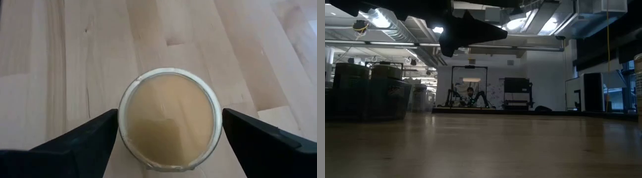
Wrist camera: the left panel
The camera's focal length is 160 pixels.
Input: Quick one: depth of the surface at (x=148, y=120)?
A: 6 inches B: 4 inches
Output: B
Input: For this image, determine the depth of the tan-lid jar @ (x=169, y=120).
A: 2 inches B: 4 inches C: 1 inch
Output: B
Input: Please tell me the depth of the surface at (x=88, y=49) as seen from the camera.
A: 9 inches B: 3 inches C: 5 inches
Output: A
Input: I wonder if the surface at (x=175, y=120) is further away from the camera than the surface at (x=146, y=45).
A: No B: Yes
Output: A
